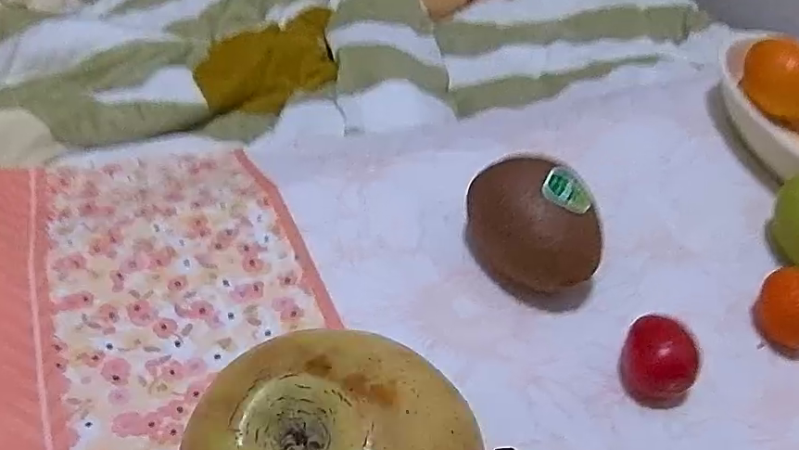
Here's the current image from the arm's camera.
Suppose the camera were aimed squarely at the brown kiwi. Which way, right or left, should it pan to center the orange near (792, 311)?
Answer: right
Suppose the orange near (792, 311) gets packed so it sits right over the brown kiwi. In the photo, does the orange near (792, 311) move right or left?
Answer: left
Rotating the picture 90 degrees counterclockwise, which would sit farther left, the brown kiwi or the orange near (792, 311)?
Answer: the brown kiwi
